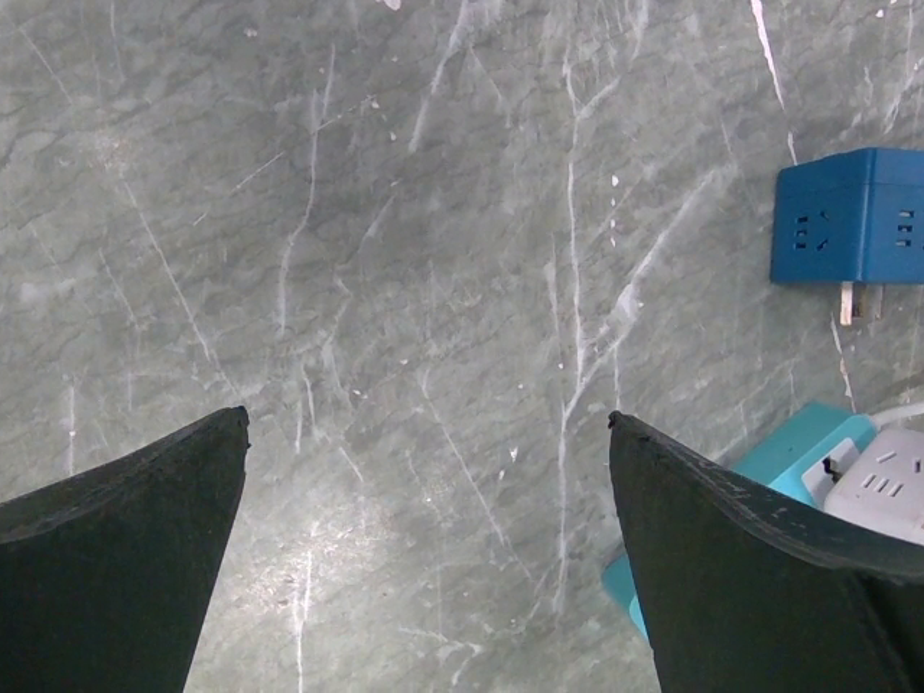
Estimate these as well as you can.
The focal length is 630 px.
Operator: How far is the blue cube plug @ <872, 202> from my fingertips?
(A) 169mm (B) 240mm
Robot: B
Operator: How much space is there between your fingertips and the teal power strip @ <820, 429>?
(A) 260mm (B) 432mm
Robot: A
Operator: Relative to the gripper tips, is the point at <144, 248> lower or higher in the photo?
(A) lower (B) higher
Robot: B
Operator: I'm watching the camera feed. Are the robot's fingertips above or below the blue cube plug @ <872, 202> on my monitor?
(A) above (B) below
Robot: B
